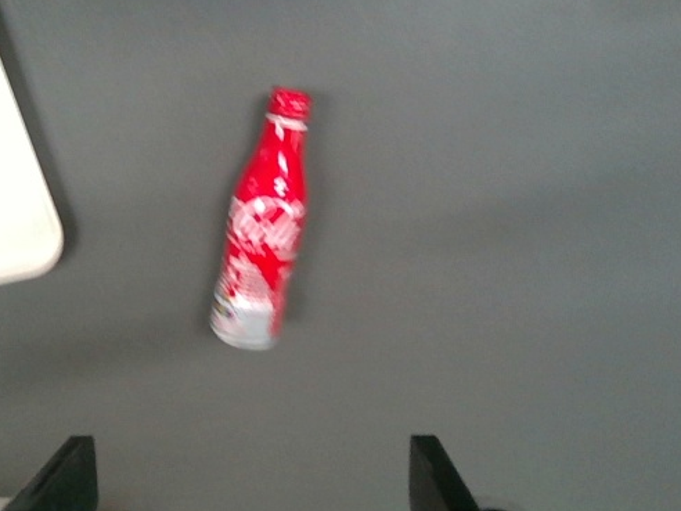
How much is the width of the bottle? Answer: ~52 mm
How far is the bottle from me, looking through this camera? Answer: ~363 mm
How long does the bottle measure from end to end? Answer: ~188 mm
